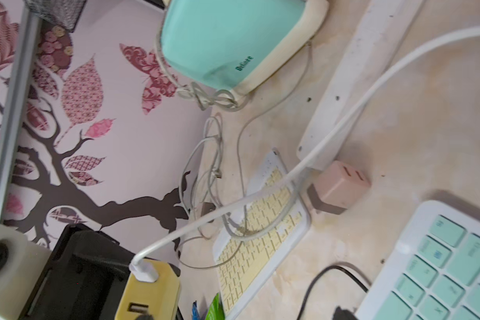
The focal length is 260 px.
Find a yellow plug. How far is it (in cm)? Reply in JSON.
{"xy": [147, 297], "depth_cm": 16.5}
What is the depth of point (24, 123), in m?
0.61
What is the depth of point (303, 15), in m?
0.35
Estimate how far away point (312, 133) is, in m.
0.31
